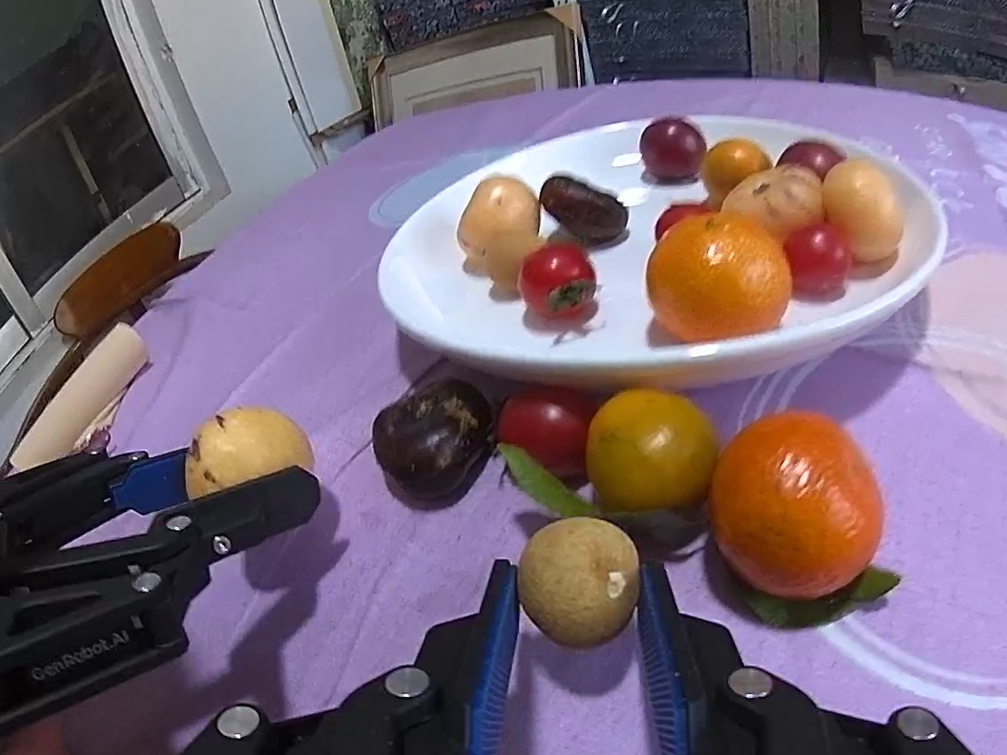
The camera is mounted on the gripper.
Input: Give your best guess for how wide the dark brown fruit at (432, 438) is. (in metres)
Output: About 0.044 metres.
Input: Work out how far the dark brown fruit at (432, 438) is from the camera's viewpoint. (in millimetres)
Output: About 179 millimetres.
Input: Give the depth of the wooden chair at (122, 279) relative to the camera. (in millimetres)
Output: About 766 millimetres from the camera.
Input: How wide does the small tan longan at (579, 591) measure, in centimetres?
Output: Approximately 2.6 centimetres.
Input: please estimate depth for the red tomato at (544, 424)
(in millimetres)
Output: Depth: 166 millimetres.
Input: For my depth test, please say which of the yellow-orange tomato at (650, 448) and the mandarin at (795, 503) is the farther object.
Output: I'd go with the yellow-orange tomato.
